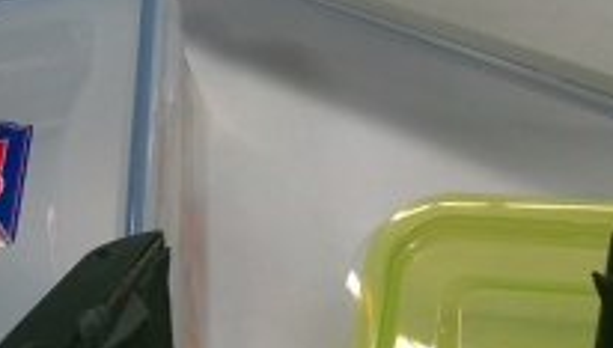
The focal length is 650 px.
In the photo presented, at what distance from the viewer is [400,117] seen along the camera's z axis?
0.261 m

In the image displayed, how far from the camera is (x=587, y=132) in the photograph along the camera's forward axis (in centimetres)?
23.9

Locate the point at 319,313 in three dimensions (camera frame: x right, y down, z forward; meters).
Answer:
(0.005, 0.048, 0.218)

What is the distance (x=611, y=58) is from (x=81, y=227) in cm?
19.4

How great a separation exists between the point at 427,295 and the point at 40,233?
0.103m

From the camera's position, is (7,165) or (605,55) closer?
(7,165)

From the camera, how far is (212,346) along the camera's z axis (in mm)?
219

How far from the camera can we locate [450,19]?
269 mm

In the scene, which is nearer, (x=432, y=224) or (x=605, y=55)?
(x=432, y=224)

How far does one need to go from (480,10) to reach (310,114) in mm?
81

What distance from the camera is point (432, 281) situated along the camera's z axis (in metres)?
0.169

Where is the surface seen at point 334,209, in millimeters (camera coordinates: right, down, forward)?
(11, 14, 242)

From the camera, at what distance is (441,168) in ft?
0.798

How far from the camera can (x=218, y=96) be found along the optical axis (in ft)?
0.951

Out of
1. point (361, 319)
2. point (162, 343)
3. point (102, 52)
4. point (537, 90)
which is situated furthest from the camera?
point (537, 90)

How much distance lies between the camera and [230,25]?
0.316 meters

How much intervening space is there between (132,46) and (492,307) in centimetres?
13.9

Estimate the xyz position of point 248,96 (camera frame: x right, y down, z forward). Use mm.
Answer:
(-25, -33, 286)

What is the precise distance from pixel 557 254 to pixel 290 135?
0.129 m

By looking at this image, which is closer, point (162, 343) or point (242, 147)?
point (162, 343)

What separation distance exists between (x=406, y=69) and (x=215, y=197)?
96mm

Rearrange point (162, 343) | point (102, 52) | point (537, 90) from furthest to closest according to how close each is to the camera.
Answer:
1. point (537, 90)
2. point (102, 52)
3. point (162, 343)

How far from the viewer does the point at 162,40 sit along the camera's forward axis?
0.213 meters
